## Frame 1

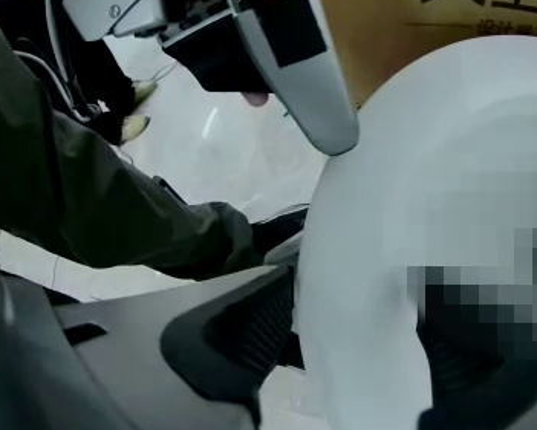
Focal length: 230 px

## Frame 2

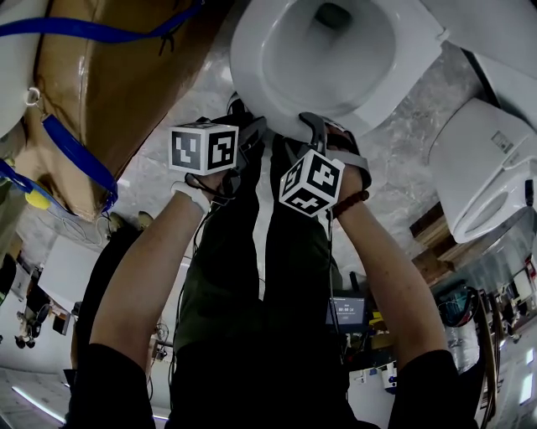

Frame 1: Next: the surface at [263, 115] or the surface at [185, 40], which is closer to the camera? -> the surface at [185, 40]
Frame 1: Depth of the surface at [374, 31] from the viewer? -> 22.7 cm
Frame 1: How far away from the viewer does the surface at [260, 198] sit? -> 71.1 cm
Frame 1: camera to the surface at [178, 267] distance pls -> 35.7 cm
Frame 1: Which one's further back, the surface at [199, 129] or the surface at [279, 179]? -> the surface at [199, 129]
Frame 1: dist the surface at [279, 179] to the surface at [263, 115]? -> 24.4 cm
